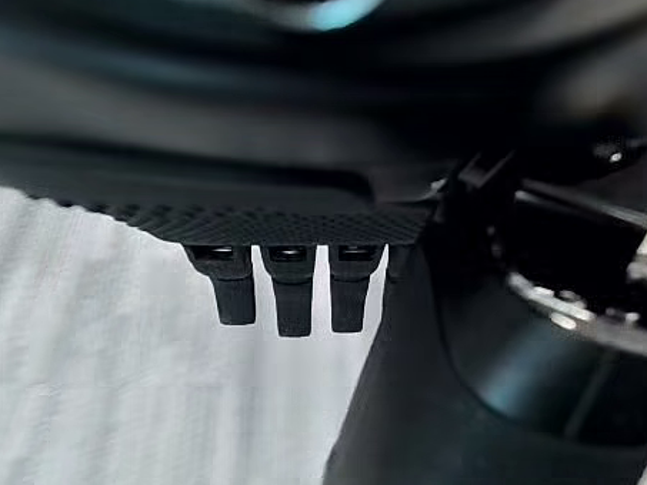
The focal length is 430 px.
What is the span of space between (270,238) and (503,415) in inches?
1.73

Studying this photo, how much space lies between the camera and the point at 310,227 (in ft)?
0.221

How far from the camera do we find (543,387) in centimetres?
4.6

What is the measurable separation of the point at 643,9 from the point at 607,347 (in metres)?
0.035

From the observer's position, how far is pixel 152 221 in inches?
2.77

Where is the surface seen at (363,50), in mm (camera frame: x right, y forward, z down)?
(4, 44, -18)

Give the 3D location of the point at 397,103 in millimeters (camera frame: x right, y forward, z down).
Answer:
(8, 47, -14)

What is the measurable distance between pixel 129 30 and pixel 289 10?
1.5cm

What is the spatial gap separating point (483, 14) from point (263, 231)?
4.1 centimetres

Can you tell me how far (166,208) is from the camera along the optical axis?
0.209ft

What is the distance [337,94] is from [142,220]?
40 mm

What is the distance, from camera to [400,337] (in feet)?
0.203

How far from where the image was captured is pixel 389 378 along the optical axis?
63 millimetres

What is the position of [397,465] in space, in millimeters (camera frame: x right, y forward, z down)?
(11, 59, 32)

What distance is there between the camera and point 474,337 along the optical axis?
0.051 metres

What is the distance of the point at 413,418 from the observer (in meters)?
0.057

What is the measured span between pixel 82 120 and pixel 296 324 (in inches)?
7.76

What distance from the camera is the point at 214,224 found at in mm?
68
